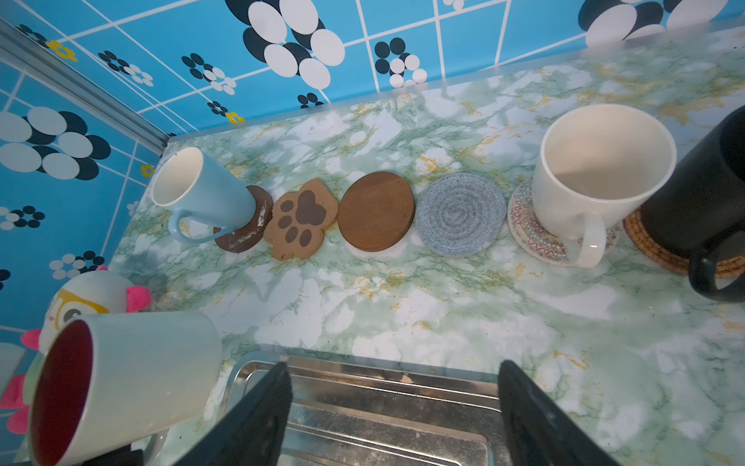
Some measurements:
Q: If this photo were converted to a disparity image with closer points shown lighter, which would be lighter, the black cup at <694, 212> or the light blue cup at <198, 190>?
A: The black cup
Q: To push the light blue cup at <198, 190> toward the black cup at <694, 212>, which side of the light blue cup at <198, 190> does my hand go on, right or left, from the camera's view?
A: Left
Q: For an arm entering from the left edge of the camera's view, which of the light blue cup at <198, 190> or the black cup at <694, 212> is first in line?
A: The light blue cup
